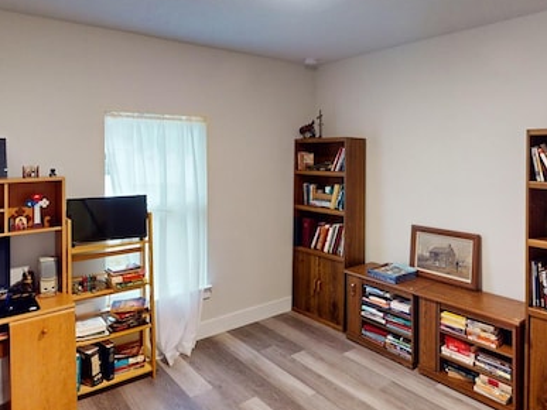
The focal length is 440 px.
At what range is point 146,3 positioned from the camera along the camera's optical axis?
2.71m

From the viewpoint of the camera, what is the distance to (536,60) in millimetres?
2935

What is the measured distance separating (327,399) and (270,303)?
1.56 metres

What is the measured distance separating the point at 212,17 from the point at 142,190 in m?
1.35

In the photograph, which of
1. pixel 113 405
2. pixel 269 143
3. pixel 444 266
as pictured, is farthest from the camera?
pixel 269 143

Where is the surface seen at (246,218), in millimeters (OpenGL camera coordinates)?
(-254, -130, -4136)

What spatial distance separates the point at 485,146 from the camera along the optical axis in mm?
3217

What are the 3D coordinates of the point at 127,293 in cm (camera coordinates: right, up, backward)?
(-114, -69, -341)

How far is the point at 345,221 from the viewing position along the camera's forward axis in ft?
13.0

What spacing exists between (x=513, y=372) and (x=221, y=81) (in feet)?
10.1

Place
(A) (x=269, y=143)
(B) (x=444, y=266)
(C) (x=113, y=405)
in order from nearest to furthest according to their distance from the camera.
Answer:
1. (C) (x=113, y=405)
2. (B) (x=444, y=266)
3. (A) (x=269, y=143)

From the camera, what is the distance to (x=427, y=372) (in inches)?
125

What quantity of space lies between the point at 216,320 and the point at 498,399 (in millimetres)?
2284

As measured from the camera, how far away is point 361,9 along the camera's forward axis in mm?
2837

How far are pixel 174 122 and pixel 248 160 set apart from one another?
0.82 meters

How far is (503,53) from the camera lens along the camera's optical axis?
3.10 meters

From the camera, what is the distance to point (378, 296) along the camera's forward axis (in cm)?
358

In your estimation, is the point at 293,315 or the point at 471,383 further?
the point at 293,315

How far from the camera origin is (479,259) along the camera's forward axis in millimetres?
3266

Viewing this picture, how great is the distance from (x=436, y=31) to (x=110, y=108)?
97.4 inches

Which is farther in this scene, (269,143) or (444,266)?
(269,143)

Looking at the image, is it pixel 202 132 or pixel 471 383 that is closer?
pixel 471 383

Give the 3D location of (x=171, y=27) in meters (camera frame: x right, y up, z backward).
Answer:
(-0.73, 1.27, -3.20)
